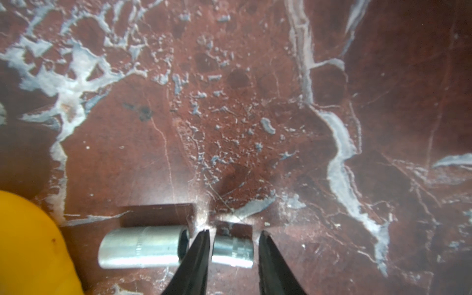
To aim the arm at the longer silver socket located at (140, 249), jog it 51 mm to the left and 2 mm down.
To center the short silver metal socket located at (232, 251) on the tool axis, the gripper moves 1 mm to the left and 4 mm down.
